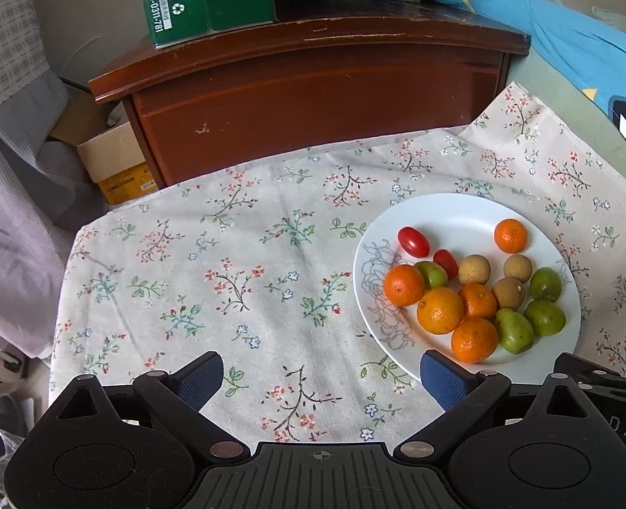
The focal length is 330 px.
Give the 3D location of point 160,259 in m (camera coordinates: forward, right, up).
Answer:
(0.295, -0.150, -0.004)

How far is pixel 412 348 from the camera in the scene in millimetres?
209

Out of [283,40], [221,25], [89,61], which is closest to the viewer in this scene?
[221,25]

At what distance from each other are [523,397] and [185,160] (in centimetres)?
35.8

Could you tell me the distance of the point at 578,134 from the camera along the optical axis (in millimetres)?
257

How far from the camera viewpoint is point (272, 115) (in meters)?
0.320

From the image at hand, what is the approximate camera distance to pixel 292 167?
1.139 ft

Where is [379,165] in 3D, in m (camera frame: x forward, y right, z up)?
(0.353, 0.074, 0.101)

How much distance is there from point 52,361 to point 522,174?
0.562m

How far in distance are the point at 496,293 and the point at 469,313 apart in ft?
0.104

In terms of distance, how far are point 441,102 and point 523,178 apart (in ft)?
0.456

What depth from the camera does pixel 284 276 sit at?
0.886ft

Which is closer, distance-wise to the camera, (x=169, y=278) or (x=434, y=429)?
(x=434, y=429)

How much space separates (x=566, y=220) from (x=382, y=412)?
298 millimetres

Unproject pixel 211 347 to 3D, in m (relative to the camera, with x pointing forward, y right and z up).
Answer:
(0.234, -0.079, -0.071)

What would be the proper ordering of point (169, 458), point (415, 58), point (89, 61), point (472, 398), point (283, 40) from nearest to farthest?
point (169, 458) → point (472, 398) → point (283, 40) → point (415, 58) → point (89, 61)

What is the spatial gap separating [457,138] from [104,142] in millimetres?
487

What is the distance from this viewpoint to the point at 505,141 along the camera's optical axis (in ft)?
1.162

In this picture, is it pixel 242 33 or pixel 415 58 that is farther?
pixel 415 58

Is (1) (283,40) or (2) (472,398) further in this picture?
(1) (283,40)

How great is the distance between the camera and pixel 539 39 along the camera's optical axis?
0.259 meters

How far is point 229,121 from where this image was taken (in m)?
0.312

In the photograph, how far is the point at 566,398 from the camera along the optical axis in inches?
2.60
